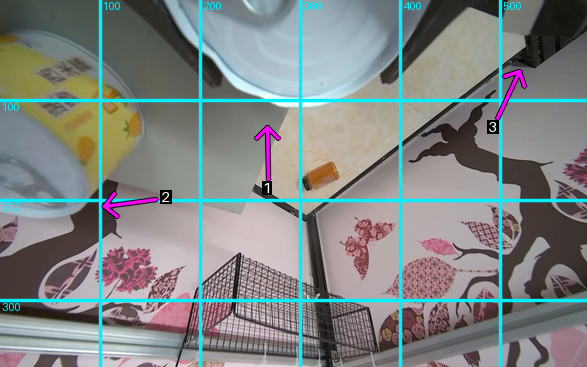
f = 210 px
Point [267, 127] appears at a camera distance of 6.3 inches.
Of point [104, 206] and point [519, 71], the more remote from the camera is point [519, 71].
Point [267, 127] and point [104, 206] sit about 16.9 inches from each other.
